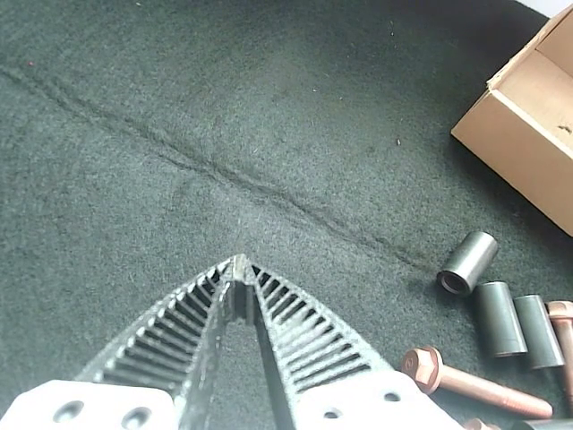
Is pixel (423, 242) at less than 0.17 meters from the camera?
no
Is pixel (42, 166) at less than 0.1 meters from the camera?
no
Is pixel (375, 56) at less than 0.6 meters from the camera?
yes
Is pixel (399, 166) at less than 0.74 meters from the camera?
yes
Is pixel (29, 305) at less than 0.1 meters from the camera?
no
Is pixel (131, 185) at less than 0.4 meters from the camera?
yes
